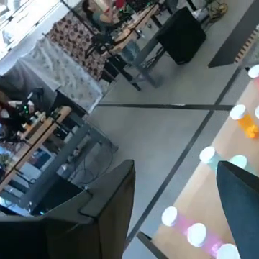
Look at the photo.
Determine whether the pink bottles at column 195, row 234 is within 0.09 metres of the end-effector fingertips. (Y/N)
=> N.
